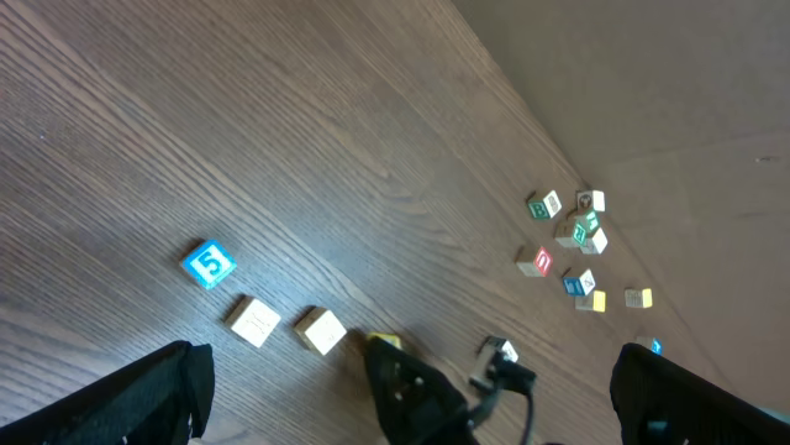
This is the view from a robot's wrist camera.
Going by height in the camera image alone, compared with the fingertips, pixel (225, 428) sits lower.
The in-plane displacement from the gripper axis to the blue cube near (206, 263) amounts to 0.148m left and 0.093m down.
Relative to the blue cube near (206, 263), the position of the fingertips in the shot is lower.
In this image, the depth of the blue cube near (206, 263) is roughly 0.312m.
